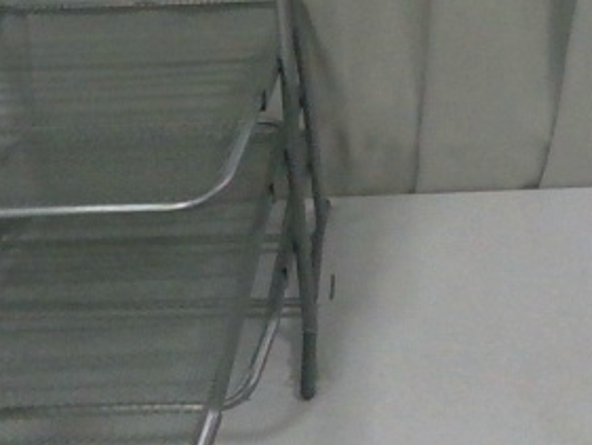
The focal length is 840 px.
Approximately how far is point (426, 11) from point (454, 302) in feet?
0.787

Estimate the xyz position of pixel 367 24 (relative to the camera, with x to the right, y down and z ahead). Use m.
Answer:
(0.059, -0.159, 0.686)

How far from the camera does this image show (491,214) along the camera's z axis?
2.363 ft

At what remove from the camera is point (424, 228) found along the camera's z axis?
0.705 meters

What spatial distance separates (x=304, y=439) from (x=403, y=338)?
0.385 feet

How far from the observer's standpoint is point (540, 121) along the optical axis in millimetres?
718

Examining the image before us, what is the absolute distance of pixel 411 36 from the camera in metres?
0.689

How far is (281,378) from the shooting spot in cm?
53.8

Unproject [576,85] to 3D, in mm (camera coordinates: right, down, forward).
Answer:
(235, -115, 695)

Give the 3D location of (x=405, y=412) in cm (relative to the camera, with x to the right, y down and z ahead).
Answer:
(6.7, 11.6, 50.1)

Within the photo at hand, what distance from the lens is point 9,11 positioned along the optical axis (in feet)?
2.258

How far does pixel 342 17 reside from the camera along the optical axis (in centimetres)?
68.5

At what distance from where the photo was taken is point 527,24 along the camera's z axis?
67.6 cm

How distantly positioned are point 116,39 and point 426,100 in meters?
0.257

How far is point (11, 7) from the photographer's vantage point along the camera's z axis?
2.255 feet

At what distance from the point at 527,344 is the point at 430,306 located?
7.9 cm
